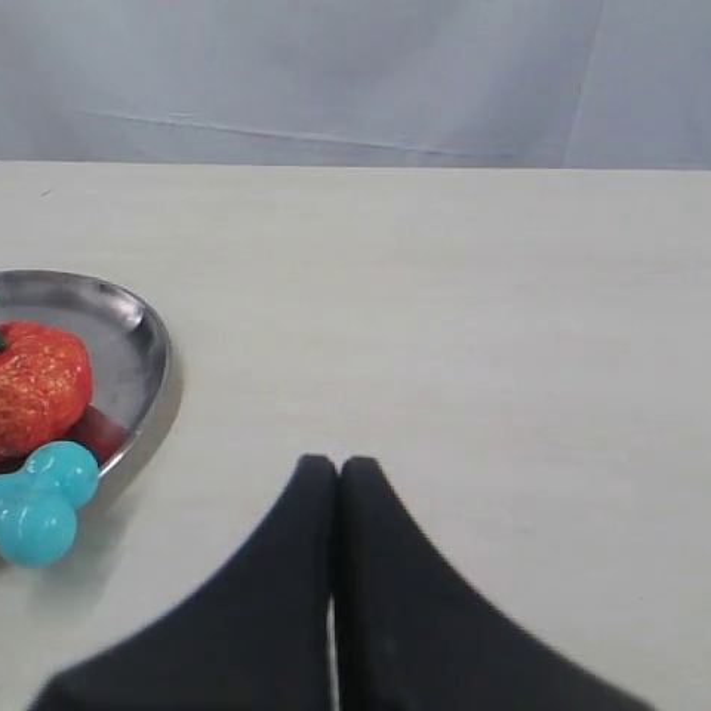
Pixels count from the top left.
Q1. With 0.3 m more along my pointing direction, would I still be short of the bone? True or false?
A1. false

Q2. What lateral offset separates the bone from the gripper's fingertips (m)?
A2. 0.118 m to the left

